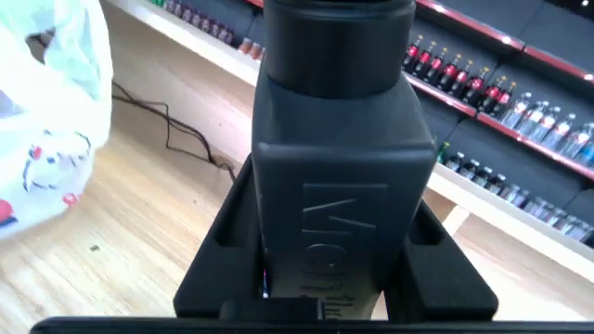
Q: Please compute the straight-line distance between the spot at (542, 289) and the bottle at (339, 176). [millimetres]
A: 548
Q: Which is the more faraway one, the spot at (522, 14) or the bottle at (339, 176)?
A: spot at (522, 14)
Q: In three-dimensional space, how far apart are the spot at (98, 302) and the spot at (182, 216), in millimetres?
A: 139
